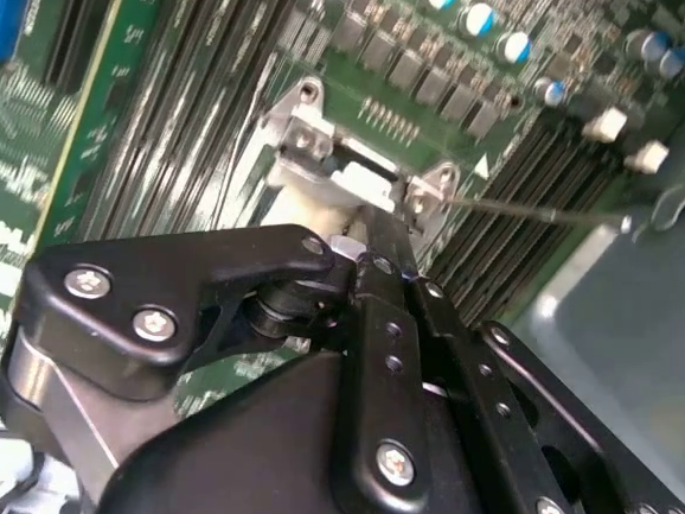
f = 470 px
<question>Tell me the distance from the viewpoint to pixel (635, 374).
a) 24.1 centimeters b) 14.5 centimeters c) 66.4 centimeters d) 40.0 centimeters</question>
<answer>b</answer>
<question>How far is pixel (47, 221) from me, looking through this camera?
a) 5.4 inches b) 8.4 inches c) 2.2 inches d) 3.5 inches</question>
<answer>a</answer>
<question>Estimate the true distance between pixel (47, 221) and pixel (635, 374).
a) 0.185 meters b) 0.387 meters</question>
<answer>a</answer>
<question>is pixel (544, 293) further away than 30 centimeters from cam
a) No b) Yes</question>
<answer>a</answer>
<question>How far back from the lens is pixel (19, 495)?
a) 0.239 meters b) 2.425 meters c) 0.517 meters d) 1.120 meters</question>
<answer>a</answer>
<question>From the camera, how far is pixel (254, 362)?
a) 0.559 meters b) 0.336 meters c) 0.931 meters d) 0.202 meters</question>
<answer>d</answer>
